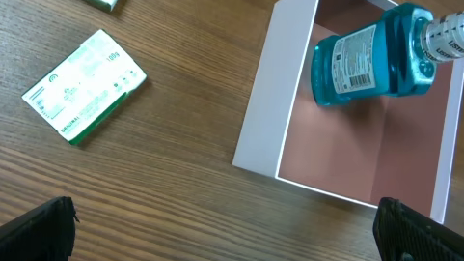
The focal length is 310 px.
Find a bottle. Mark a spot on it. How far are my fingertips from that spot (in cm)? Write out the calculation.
Where the fingertips would meet: at (222, 213), depth ~ 9.5 cm
Bottle: at (374, 62), depth ~ 27.2 cm
Forward = object depth - fingertip depth = 27.2 - 9.5 = 17.7 cm
Right of the fingertips ~ 13.1 cm
Down from the fingertips ~ -6.8 cm
Distance = sqrt(forward**2 + right**2 + down**2) = sqrt(17.7**2 + 13.1**2 + (-6.8)**2) = 23.0 cm
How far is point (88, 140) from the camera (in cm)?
28.0
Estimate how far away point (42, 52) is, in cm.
27.3
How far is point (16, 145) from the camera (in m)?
0.261
